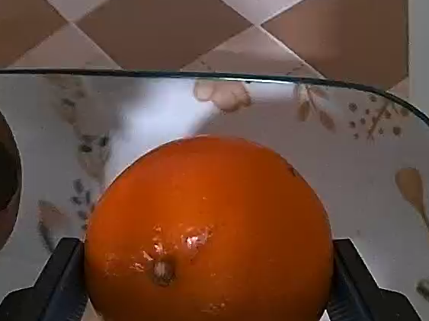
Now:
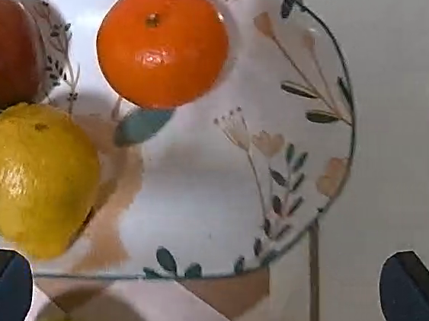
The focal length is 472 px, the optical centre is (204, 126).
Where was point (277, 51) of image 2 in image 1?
[423, 232]
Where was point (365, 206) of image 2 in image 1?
out of view
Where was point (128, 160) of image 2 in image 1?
out of view
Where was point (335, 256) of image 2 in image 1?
out of view
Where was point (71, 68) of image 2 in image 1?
hidden
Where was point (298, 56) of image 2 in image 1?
out of view
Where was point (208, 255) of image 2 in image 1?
out of view
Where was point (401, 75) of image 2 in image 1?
out of view
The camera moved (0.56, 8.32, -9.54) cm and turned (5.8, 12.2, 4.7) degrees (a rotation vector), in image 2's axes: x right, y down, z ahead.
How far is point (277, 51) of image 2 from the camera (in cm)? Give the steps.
Same point in image 1: (423, 232)
Lens distortion: too large to triangulate
Depth ≈ 24.1 cm
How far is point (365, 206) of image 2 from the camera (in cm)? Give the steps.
Same point in image 1: out of view, so can't triangulate
Depth ≈ 22.8 cm
